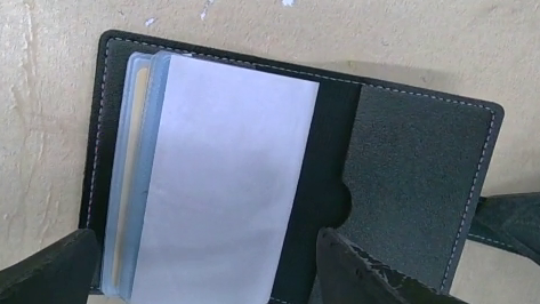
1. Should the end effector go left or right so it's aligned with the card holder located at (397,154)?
right
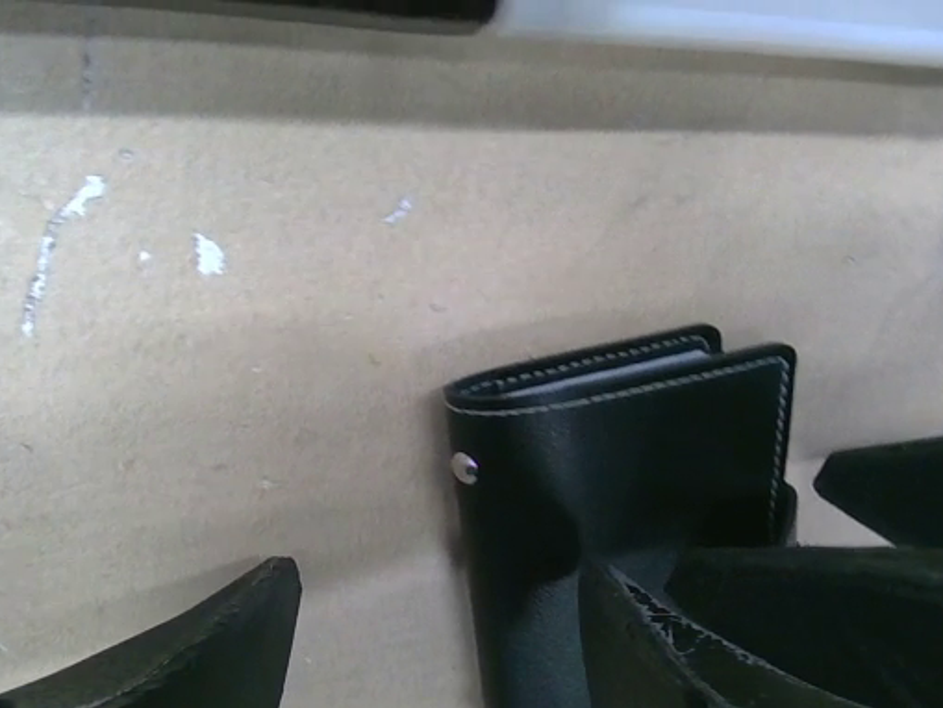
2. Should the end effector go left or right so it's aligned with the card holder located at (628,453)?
right
